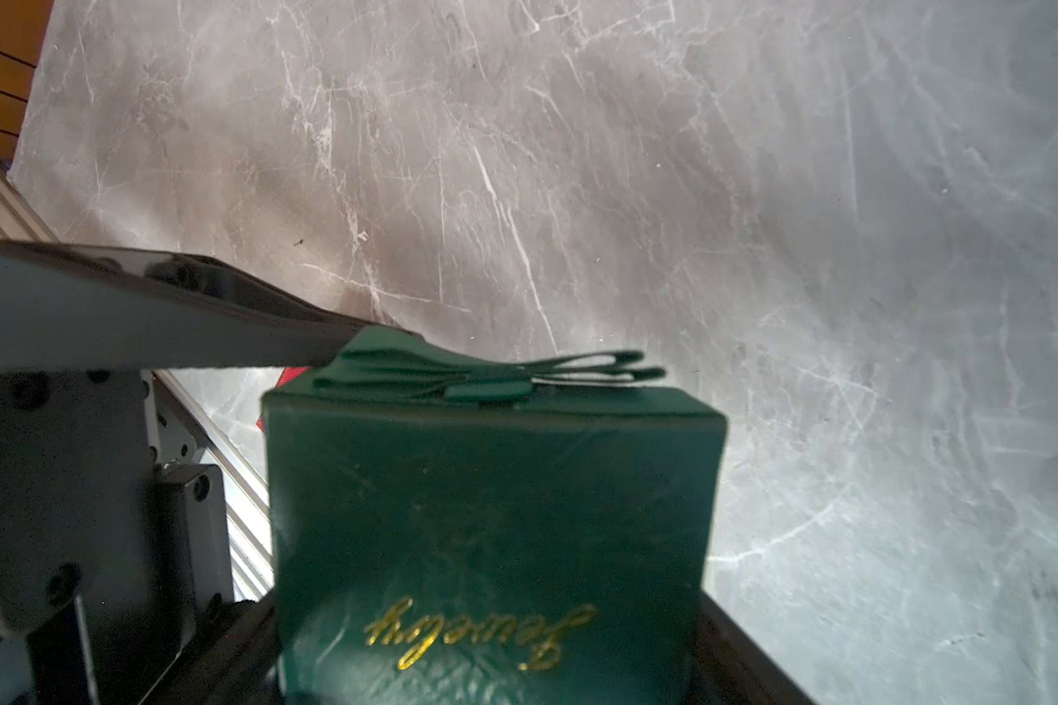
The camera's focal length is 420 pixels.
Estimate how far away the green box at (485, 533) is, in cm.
7.6
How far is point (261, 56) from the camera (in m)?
0.297
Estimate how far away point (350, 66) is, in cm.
27.2
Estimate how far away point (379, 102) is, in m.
0.267
